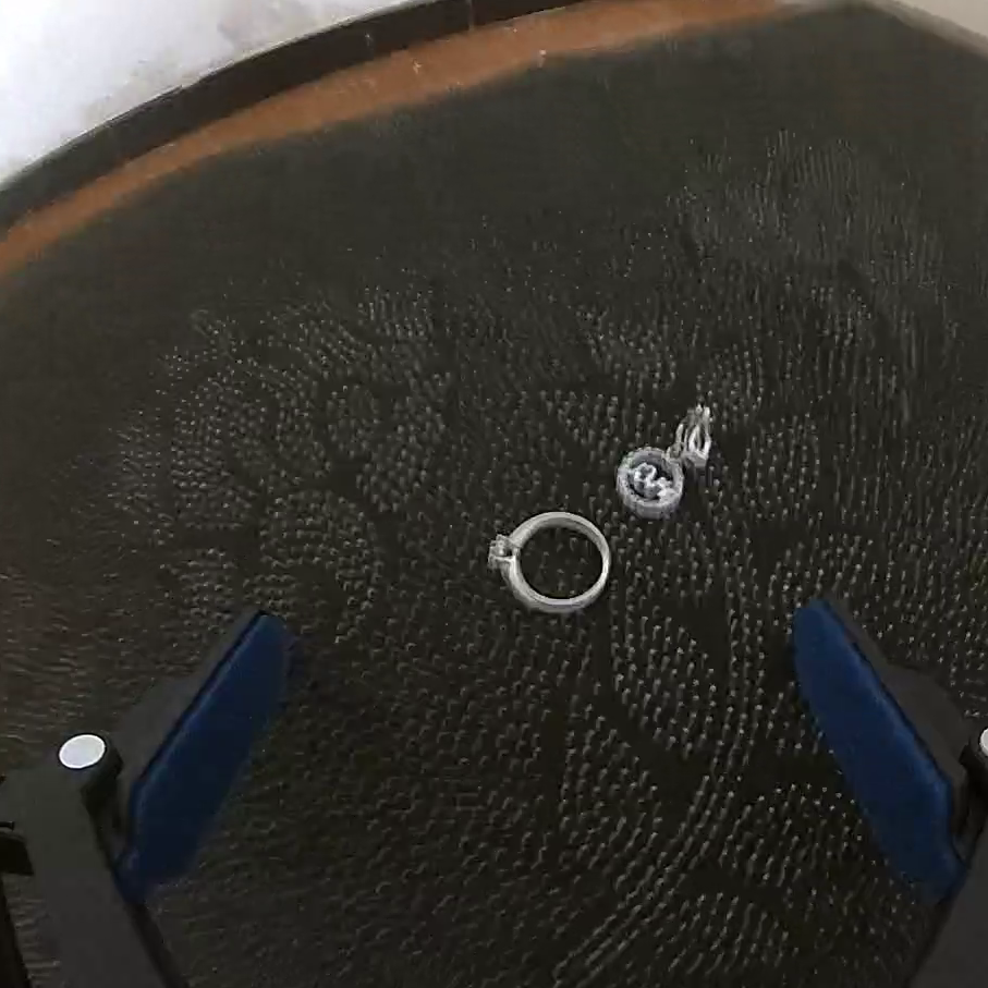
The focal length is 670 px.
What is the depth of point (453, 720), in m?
0.109
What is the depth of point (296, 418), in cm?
14.9
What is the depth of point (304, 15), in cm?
109.0
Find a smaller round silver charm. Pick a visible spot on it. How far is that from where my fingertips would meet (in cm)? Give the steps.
Where the fingertips would meet: at (532, 600), depth ≈ 13.1 cm
Smaller round silver charm: at (648, 478), depth ≈ 13.5 cm
Ahead = object depth − fingertip depth = 13.5 − 13.1 = 0.4 cm
Right of the fingertips ≈ 2.4 cm
Down from the fingertips ≈ -2.4 cm
Distance = √(ahead² + right² + down²) = √(0.4² + 2.4² + (-2.4)²) = 3.4 cm
